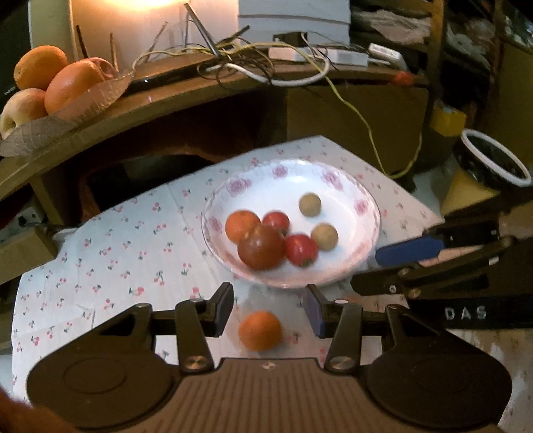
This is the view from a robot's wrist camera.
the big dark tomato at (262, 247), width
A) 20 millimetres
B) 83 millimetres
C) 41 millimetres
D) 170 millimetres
C
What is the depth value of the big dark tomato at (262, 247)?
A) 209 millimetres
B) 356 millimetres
A
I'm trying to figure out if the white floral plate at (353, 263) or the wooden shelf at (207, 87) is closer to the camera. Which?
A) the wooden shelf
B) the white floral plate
B
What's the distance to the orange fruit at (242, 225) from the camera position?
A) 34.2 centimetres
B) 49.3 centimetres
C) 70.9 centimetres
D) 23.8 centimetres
D
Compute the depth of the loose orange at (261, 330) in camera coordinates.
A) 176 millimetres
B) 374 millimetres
A
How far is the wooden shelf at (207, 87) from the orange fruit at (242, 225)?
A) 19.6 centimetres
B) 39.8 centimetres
A
